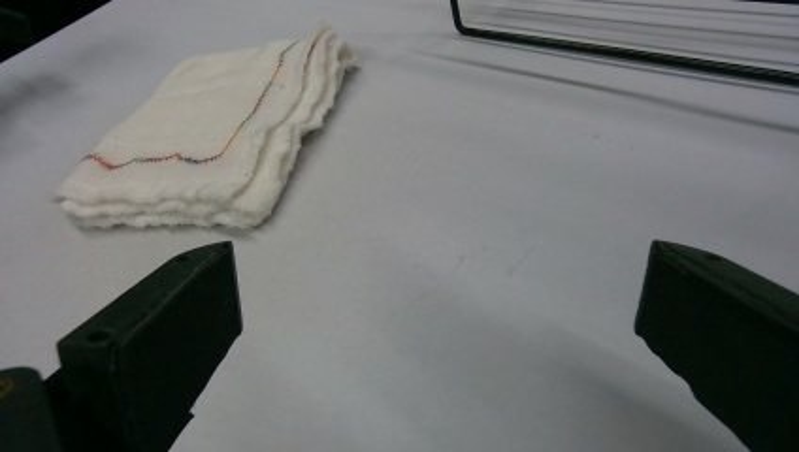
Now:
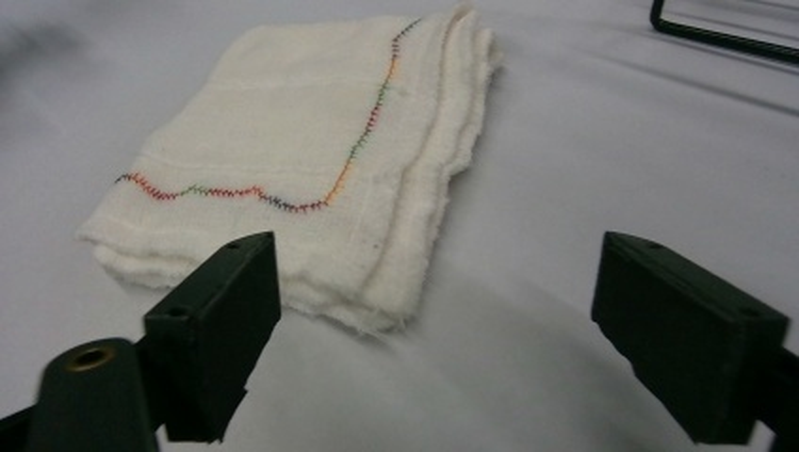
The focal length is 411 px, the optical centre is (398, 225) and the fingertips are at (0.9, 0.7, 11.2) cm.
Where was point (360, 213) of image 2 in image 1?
[239, 158]
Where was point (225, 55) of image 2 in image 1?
[167, 76]
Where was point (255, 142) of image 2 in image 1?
[180, 127]
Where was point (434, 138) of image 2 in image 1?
[296, 111]
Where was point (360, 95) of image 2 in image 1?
[253, 90]
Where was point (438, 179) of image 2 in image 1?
[291, 133]
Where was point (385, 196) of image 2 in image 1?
[255, 145]
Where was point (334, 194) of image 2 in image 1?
[226, 150]
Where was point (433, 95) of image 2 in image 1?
[300, 85]
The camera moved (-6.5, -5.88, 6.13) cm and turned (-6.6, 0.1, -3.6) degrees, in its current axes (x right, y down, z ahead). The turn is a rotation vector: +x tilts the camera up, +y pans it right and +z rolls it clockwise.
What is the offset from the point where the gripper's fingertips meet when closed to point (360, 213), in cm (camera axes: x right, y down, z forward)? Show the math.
Match in image 1: (239, 158)
Lens distortion: small
With the camera's turn undone = (239, 158) rotated by (6.6, -0.1, 3.6) degrees = (240, 98)
Parallax in x = 240 - 360 = -120 px
Pixels from centre = 240 - 398 = -158 px
Depth = (focal length * move right - pixels from centre * move ahead) / parallax = (411 * (-6.5) - (-158) * 6.13) / (-120) = (-2671.5 - (-968.54)) / (-120) = -1702.96 / (-120) = 14.2 cm
Right of the camera = (x - centre x) * depth / focal length = (360 - 398) * 14.2 / 411 = -1.3 cm
Down from the camera = (y - centre y) * depth / focal length = (213 - 225) * 14.2 / 411 = -0.4 cm
From the fingertips = (right, down, depth) - fingertips = (-1.3, -0.4, 14.2) - (0.9, 0.7, 11.2) = (-2.2, -1.1, 3.0) cm
Is that point where the fingertips would close? no
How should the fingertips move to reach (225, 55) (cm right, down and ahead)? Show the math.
Match in image 1: (167, 76)
Lens distortion: small
With the camera's turn undone = (167, 76) rotated by (6.6, -0.1, 3.6) degrees = (166, 4)
Parallax in x = 166 - 225 = -59 px
Pixels from centre = 166 - 398 = -232 px
Depth = (focal length * move right - pixels from centre * move ahead) / parallax = (411 * (-6.5) - (-232) * 6.13) / (-59) = (-2671.5 - (-1422.16)) / (-59) = -1249.34 / (-59) = 21.2 cm
Right of the camera ~ -9.0 cm
Down from the camera ~ -8.9 cm
From the fingertips = (right, down, depth) - fingertips = (-9.0, -8.9, 21.2) - (0.9, 0.7, 11.2) = (-9.9, -9.6, 10.0) cm
Is that point where the fingertips would close? no
